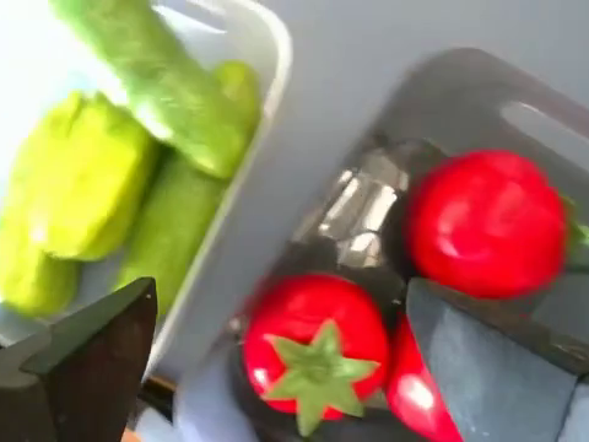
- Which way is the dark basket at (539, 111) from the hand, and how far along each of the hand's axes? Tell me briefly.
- Approximately 6.1 in right, 1.6 in up and 5.4 in forward.
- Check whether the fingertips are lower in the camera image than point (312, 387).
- No.
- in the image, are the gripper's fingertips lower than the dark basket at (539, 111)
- Yes.
